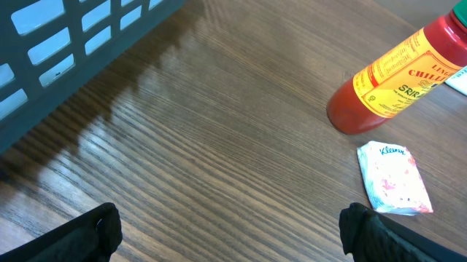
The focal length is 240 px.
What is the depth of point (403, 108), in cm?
23.5
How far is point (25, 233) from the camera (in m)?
0.15
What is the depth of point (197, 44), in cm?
27.4
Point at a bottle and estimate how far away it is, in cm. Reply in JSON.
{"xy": [427, 58], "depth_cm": 19.1}
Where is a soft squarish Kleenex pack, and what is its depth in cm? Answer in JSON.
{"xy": [396, 191], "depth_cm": 23.3}
